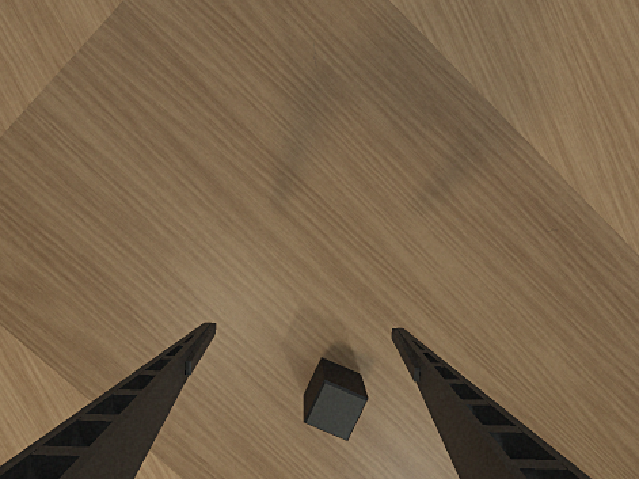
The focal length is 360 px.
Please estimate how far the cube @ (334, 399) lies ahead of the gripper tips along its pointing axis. About 0.066 m, forward only.
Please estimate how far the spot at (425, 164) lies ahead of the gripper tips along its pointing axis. About 0.100 m, forward only.
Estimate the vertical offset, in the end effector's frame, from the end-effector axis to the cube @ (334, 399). A correction of 0.075 m down.
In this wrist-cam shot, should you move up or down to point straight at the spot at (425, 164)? Up in the wrist-cam view.
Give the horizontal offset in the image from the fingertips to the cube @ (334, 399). Close to 0.019 m to the right.
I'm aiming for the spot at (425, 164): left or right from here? Right!
